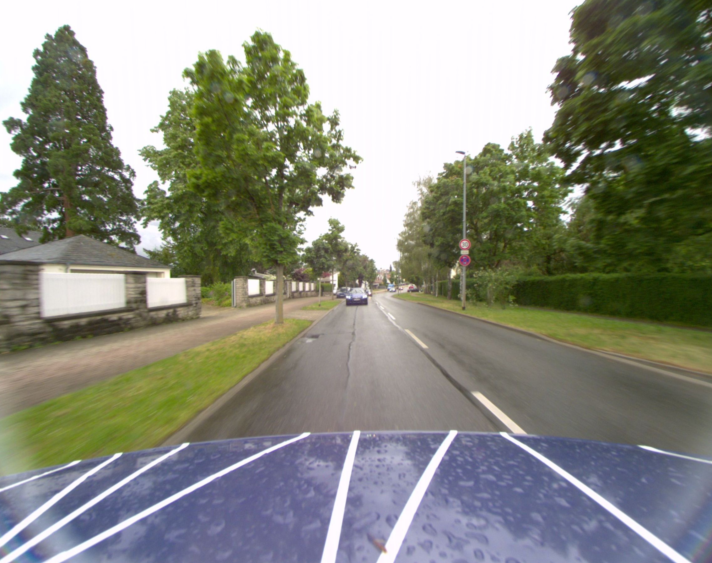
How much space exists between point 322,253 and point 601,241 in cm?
1494

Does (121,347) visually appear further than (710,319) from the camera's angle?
No

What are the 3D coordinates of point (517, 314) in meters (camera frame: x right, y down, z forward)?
(9.06, 1.84, 15.90)

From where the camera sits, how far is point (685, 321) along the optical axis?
1176 centimetres

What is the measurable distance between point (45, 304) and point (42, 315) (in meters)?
0.26

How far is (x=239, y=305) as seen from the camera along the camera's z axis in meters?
18.1

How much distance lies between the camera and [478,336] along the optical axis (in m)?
9.11

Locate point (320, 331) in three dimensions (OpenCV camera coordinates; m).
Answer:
(-1.35, 1.89, 10.68)

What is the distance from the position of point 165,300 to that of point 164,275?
10.3m

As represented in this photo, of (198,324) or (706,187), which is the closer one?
(706,187)

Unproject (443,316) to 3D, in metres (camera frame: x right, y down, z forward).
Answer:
(4.50, 1.84, 14.68)

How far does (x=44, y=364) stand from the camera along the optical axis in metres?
5.60

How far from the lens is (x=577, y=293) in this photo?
17582 mm

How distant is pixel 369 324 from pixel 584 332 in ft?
25.0

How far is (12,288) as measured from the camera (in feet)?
19.8

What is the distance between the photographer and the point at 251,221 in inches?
413

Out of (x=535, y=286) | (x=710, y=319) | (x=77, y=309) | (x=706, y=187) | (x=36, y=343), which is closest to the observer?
(x=706, y=187)

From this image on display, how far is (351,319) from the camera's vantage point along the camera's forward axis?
1369cm

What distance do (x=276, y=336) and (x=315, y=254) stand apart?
11683mm

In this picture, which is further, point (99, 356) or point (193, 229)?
point (193, 229)

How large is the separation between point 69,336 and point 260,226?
567 centimetres

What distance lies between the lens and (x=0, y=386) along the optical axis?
4.42 meters

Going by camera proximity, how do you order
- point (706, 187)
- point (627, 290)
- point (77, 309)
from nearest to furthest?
point (706, 187), point (77, 309), point (627, 290)
